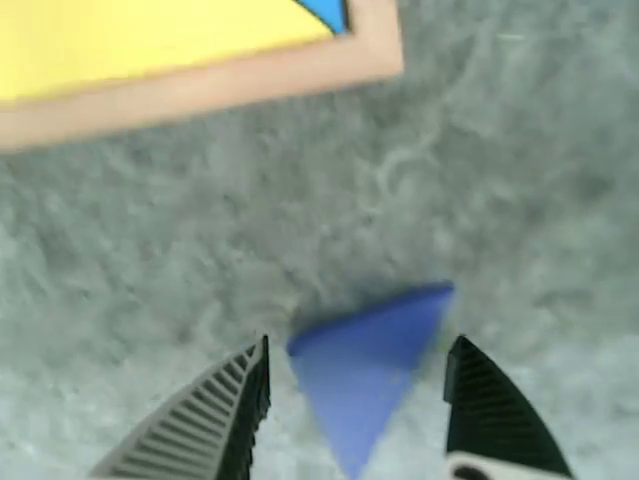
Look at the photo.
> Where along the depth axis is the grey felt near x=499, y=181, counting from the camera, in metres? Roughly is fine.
About 0.12 metres.
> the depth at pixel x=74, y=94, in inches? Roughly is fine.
Roughly 4 inches from the viewpoint.
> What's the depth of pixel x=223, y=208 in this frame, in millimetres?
Its depth is about 127 millimetres.
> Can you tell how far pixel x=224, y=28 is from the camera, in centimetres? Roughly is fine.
It's about 10 centimetres away.
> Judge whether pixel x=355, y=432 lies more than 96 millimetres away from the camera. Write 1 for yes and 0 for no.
1
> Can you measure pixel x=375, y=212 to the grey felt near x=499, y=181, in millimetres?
approx 33 millimetres
